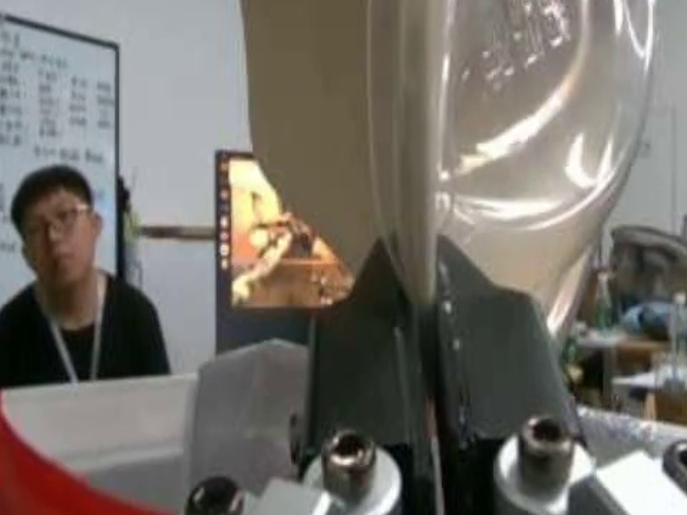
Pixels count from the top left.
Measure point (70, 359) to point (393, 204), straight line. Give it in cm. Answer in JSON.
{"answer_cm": 182.4}
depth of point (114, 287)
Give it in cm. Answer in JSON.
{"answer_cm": 189.8}
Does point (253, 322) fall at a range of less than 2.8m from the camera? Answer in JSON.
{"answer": true}
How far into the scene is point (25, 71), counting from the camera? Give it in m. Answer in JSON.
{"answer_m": 2.580}
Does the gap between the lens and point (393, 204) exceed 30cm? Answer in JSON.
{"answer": false}
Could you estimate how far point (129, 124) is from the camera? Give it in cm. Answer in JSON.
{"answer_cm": 305.9}
